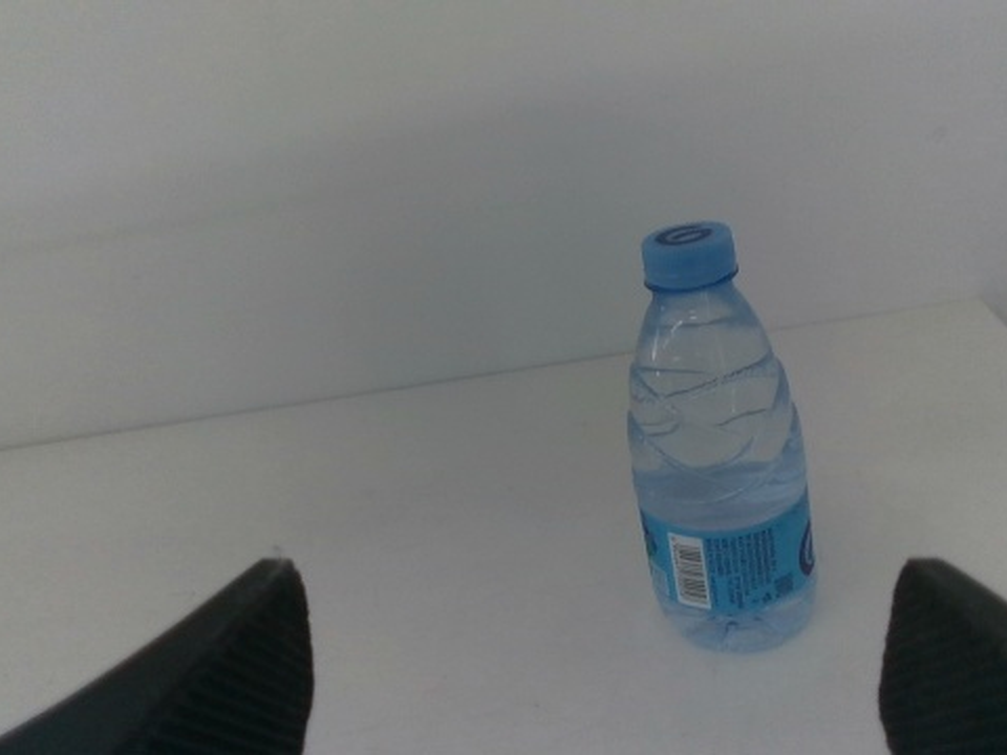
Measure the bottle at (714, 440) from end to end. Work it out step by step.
True size ≈ 16.3 cm
Edges: (688, 224), (741, 651)
Apparent size = √((741 − 688)² + (651 − 224)²) = 430 px
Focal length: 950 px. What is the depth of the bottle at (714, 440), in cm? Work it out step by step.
Distance from the camera = focal length × true size ÷ apparent size = 950 × 16.3 ÷ 430 = 36.0 cm
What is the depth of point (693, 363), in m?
0.326
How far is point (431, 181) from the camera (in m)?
0.606
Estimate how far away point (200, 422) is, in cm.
65.8
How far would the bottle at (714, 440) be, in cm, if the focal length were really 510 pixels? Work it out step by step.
Distance from the camera = focal length × true size ÷ apparent size = 510 × 16.3 ÷ 430 = 19.3 cm
